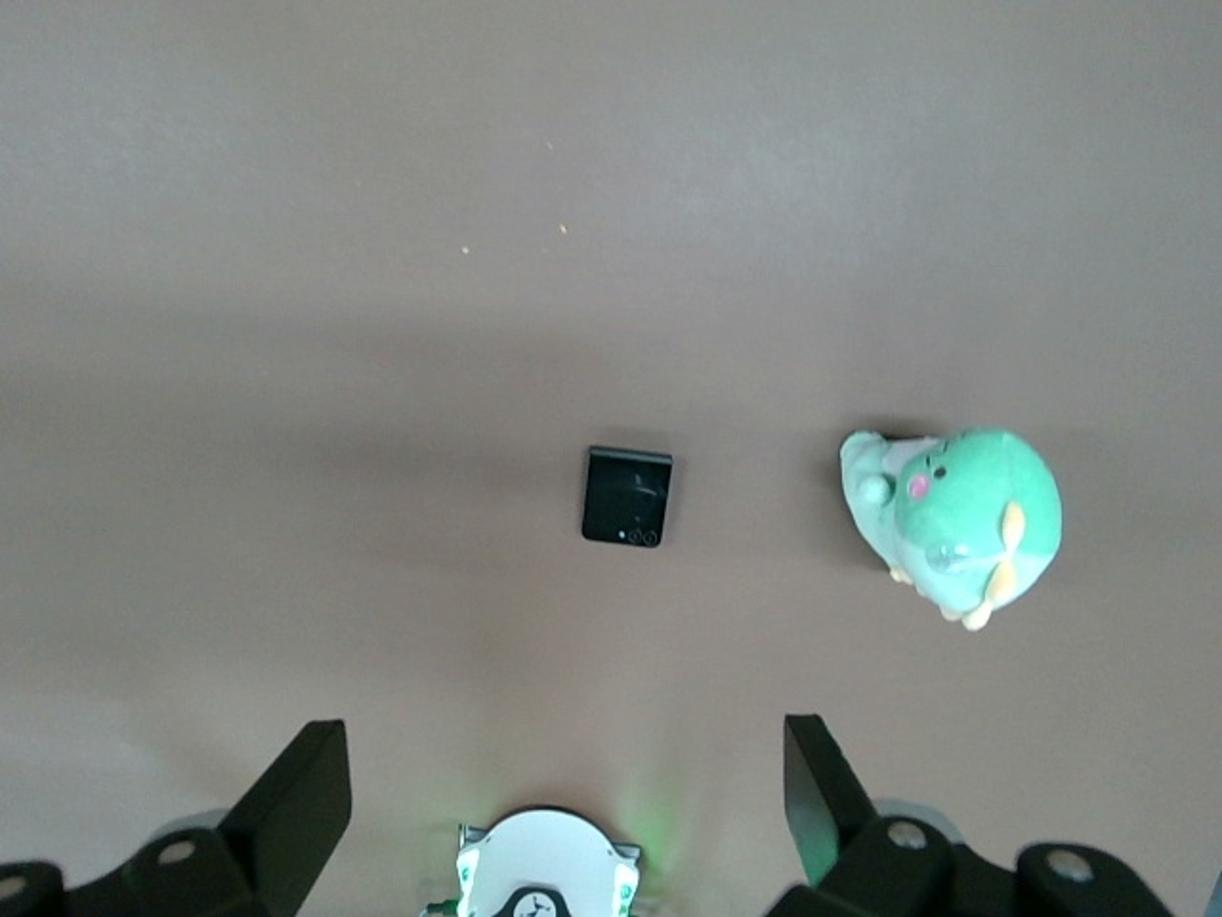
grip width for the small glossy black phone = 7 cm
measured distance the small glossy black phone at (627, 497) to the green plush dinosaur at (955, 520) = 27 cm
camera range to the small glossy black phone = 64 cm
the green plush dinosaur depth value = 46 cm
